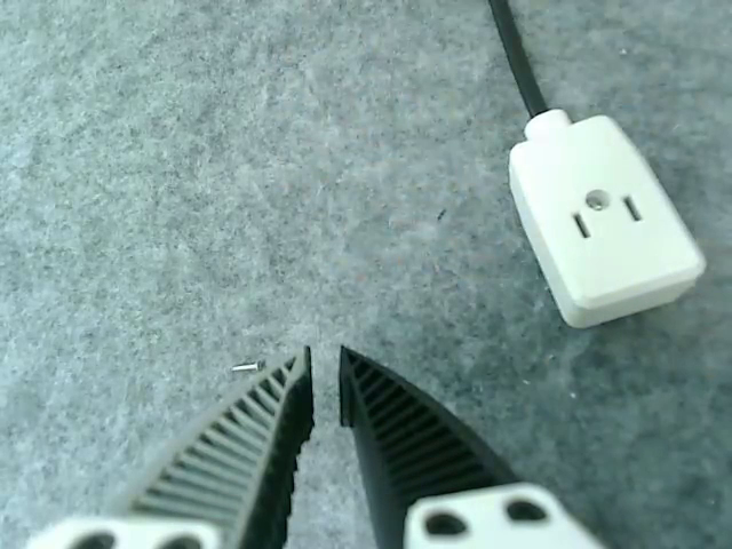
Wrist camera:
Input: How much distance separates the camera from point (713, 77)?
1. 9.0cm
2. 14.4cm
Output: 2
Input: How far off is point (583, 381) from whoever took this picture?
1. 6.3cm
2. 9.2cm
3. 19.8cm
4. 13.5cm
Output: 4
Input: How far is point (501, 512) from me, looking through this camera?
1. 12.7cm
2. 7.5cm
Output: 2
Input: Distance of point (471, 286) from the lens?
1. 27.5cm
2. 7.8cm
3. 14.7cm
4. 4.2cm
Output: 3
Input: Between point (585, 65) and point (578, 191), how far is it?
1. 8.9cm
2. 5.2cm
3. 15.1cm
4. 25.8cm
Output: 2
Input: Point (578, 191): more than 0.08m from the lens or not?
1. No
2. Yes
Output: 2
